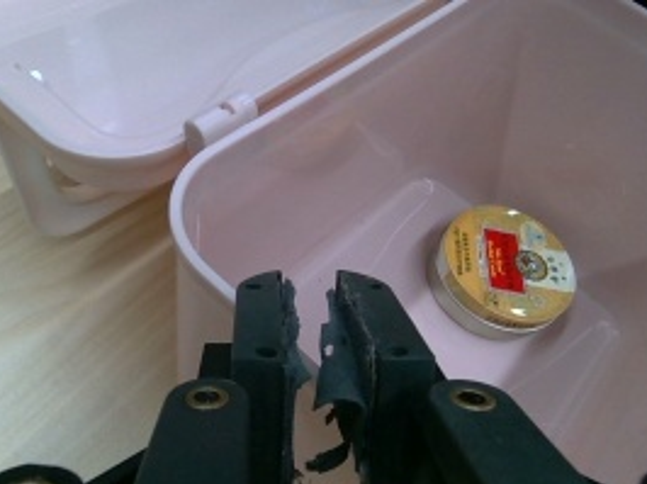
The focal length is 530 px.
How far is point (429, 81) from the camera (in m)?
0.216
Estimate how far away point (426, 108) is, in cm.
23.7
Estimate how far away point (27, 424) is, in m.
0.216
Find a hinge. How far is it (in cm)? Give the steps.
Location: (220, 117)
Edges: (185, 140), (254, 99)
Size in pixels = √((254 − 185)² + (140 − 99)²) = 80 px
Actual size ≈ 2.2 cm
Depth = focal length × actual size ÷ size in pixels = 530 × 2.2 ÷ 80 = 14.6 cm
